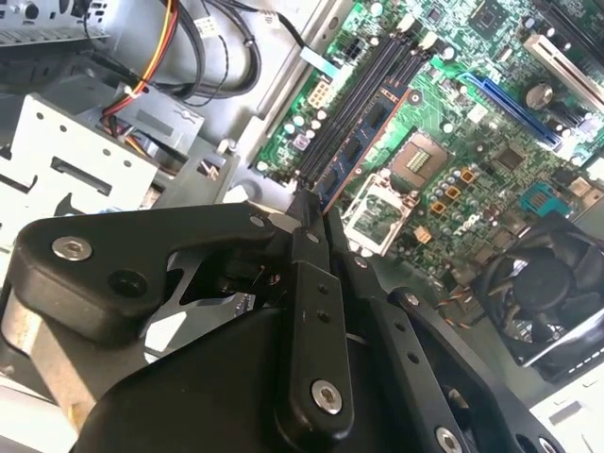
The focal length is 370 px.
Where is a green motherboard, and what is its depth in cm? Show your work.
Position in the image: (473, 174)
Endpoints: (331, 44), (579, 204)
Size in the image = sqrt((579 - 331)^2 + (204 - 44)^2) = 295 px
Real size: about 24.9 cm
Distance = focal length * real size / size in the image = 370 * 24.9 / 295 = 31.2 cm
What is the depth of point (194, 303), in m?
0.101
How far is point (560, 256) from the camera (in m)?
0.271
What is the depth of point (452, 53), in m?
0.284
